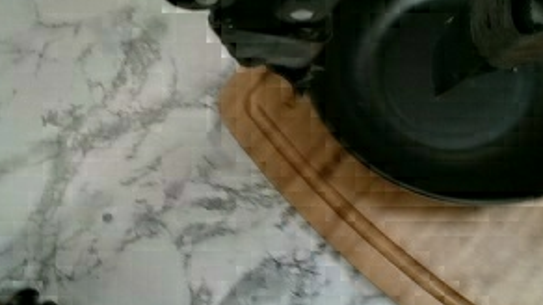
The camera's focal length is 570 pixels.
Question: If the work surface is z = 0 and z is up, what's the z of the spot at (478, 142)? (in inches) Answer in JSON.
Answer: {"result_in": 0.7}

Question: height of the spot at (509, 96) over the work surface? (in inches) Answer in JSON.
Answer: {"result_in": 0.6}

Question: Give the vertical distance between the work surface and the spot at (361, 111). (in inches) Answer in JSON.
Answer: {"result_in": 1.2}

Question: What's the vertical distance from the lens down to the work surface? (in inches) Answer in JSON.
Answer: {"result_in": 13.6}

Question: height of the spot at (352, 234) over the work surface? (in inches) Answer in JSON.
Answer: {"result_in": 0.7}

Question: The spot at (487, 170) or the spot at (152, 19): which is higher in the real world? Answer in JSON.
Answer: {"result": "spot at (487, 170)"}

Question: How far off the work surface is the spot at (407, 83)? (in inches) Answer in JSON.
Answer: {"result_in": 0.7}

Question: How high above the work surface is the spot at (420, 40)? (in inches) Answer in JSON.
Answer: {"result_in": 0.7}

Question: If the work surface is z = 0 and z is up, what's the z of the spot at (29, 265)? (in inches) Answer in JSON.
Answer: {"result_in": 0.0}

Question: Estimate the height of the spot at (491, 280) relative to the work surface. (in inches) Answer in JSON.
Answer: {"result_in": 0.6}

